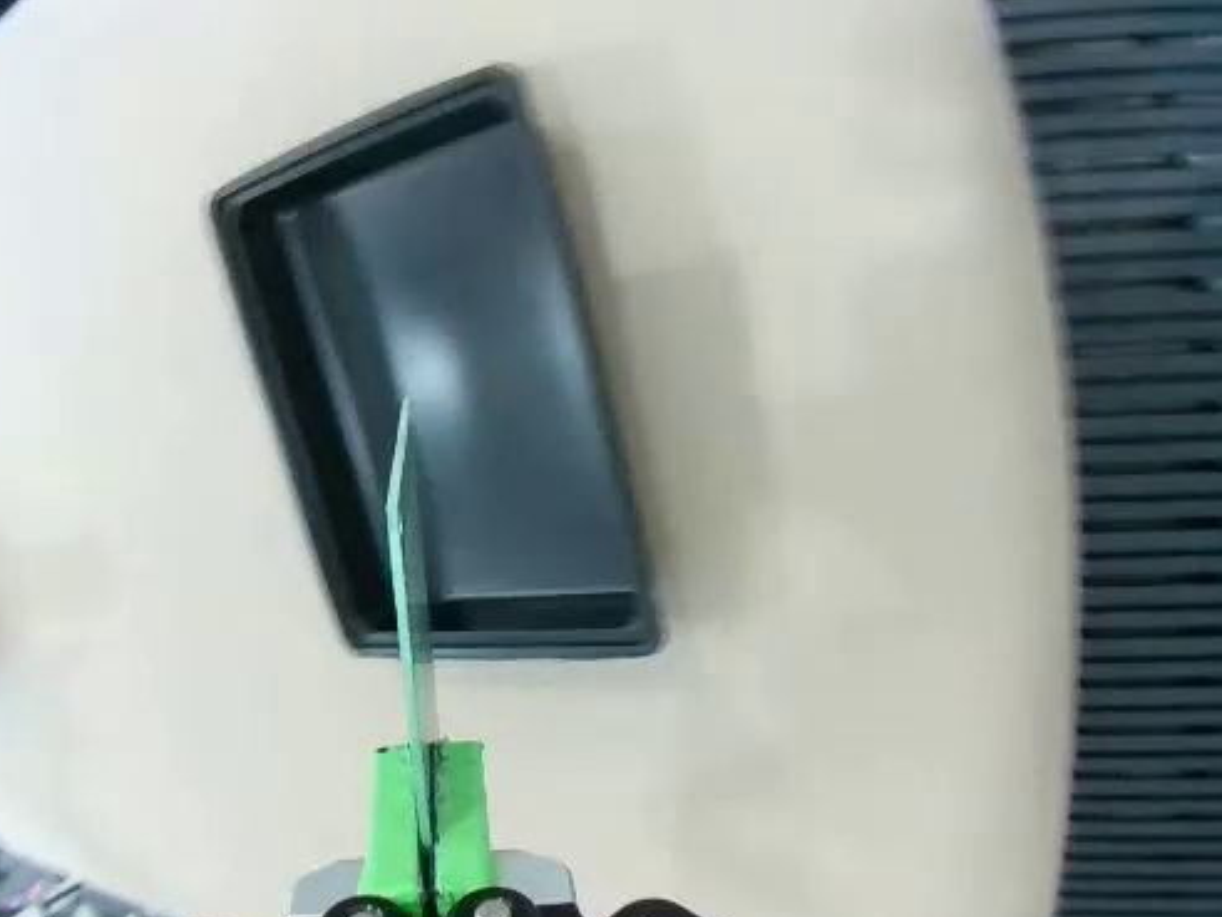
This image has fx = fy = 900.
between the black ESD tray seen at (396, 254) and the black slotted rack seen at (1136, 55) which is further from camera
The more distant is the black ESD tray.

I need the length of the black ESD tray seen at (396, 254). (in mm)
Approximately 189 mm.

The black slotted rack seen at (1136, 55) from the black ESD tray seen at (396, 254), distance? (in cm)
That's roughly 24.9 cm.

